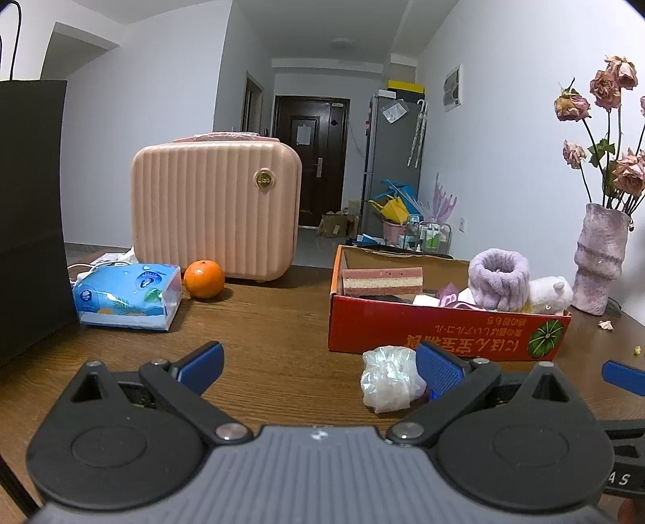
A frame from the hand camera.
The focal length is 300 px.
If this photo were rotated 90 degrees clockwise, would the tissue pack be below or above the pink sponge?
above
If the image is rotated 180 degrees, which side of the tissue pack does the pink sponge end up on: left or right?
left
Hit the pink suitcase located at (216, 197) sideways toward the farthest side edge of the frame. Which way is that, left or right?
right
